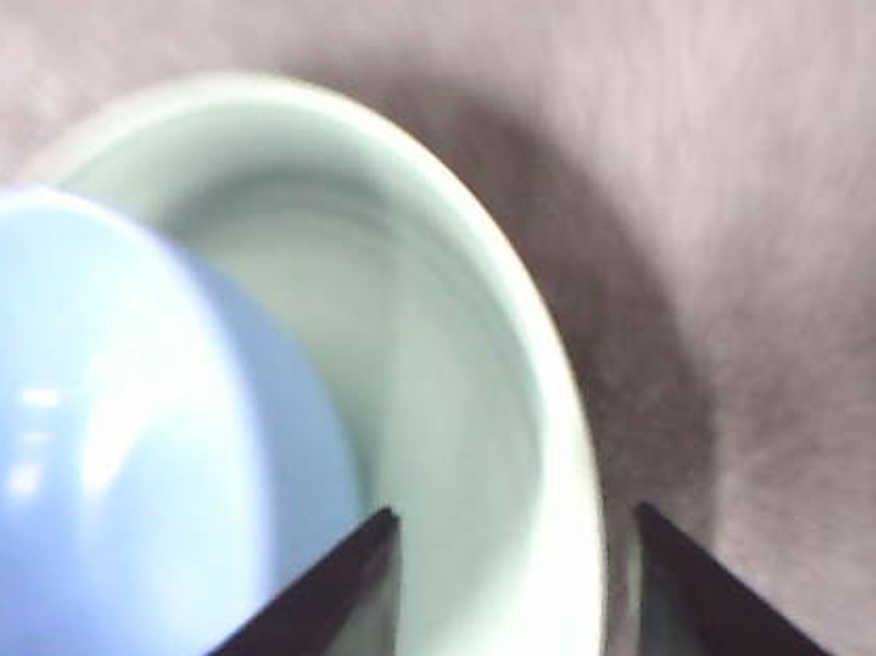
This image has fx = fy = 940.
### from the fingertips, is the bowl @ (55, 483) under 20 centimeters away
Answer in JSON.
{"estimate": true}

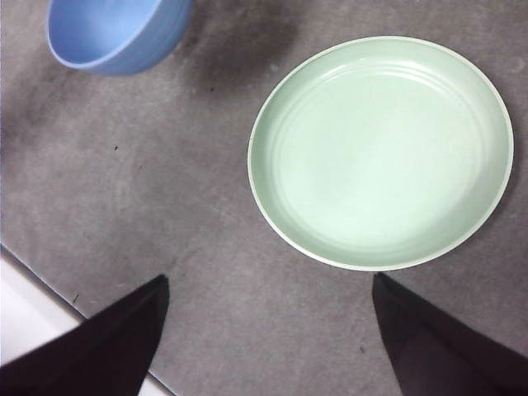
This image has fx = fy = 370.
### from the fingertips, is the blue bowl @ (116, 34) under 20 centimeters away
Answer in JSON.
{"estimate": false}

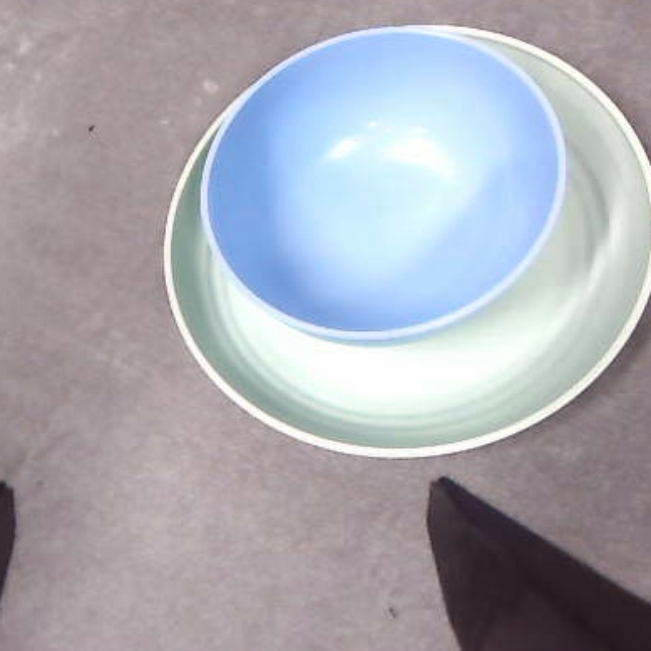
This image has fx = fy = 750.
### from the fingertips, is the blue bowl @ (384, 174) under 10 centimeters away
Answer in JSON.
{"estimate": false}

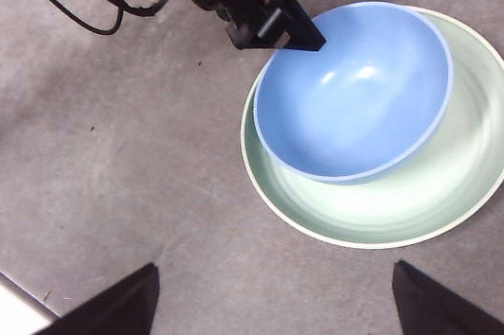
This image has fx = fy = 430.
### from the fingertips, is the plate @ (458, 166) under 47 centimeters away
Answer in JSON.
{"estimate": true}

